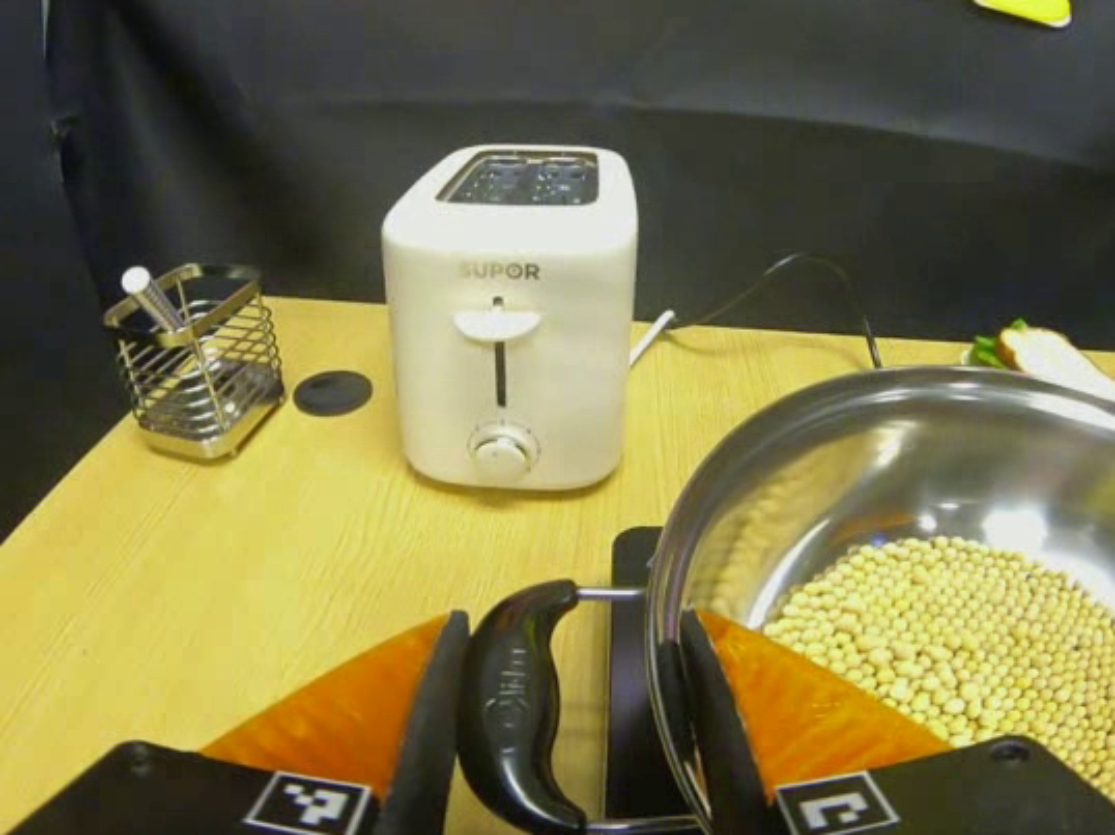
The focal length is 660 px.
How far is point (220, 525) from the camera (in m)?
0.280
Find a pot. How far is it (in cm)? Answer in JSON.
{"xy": [904, 452], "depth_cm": 23.2}
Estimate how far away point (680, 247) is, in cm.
57.8
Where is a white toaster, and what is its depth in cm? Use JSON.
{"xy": [508, 231], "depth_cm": 27.2}
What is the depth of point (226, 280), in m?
0.360
